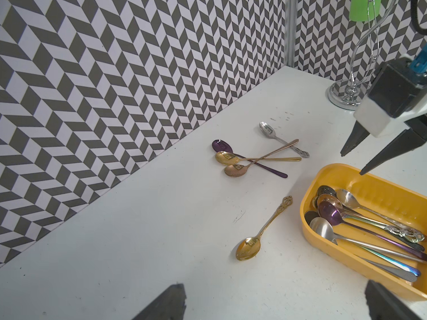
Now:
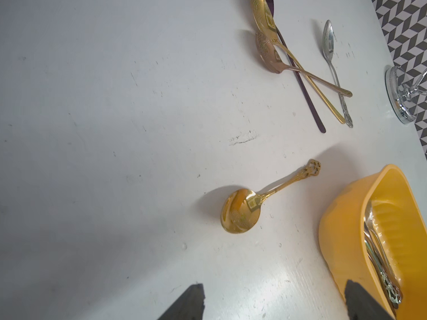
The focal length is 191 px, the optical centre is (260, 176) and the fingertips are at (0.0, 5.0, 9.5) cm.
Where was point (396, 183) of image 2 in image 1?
[344, 170]
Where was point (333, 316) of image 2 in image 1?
[345, 280]
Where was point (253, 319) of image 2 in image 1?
[278, 298]
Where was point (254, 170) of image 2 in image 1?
[250, 226]
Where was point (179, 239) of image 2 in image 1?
[227, 275]
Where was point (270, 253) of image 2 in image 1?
[276, 261]
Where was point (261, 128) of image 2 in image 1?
[247, 205]
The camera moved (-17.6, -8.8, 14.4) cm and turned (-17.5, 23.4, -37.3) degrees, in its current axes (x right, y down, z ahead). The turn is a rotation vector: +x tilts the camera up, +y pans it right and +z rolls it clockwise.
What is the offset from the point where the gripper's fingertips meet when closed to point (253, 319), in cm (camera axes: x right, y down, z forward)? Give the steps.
Match in image 1: (278, 298)
Lens distortion: small
With the camera's turn undone = (278, 298) rotated by (17.5, -23.4, 37.3) degrees = (145, 201)
Shift in y = 201 − 319 = -118 px
Pixels from centre = 201 − 176 = 25 px
Depth = (focal length × move down − pixels from centre × move ahead) / shift = (191 × (-8.8) − 25 × 14.4) / (-118) = (-1680.8 − 360) / (-118) = -2040.8 / (-118) = 17.3 cm
Right of the camera ≈ -0.7 cm
Down from the camera ≈ 12.1 cm
From the fingertips = (right, down, depth) − fingertips = (-0.7, 12.1, 17.3) − (0.0, 5.0, 9.5) = (-0.7, 7.1, 7.8) cm
Between the fingers? no
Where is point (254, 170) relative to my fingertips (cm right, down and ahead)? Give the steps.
Match in image 1: (250, 226)
Lens distortion: small
With the camera's turn undone = (250, 226) rotated by (17.5, -23.4, 37.3) degrees = (158, 127)
Shift in x = 158 − 254 = -96 px
Pixels from centre = 158 − 260 = -102 px
Depth = (focal length × move right − pixels from centre × move ahead) / shift = (191 × (-17.6) − (-102) × 14.4) / (-96) = (-3361.6 − (-1468.8)) / (-96) = -1892.8 / (-96) = 19.7 cm
Right of the camera = (x − centre x) × depth / focal length = (254 − 260) × 19.7 / 191 = -0.6 cm
Down from the camera = (y − centre y) × depth / focal length = (170 − 176) × 19.7 / 191 = -0.6 cm
From the fingertips = (right, down, depth) − fingertips = (-0.6, -0.6, 19.7) − (0.0, 5.0, 9.5) = (-0.6, -5.6, 10.2) cm
Between the fingers? no
